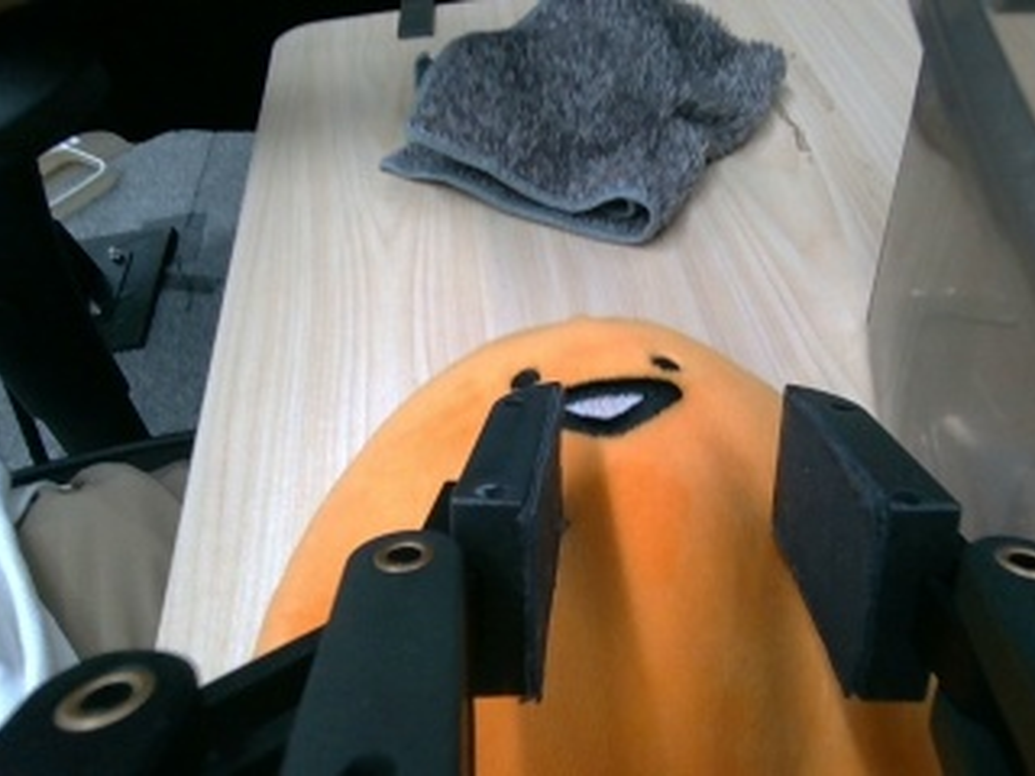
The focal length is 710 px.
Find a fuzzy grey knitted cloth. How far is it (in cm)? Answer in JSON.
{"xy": [580, 111], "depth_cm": 29.9}
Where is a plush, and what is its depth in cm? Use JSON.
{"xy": [690, 677], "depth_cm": 7.7}
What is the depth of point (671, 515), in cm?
8.8
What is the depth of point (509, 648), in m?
0.070
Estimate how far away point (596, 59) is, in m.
0.302
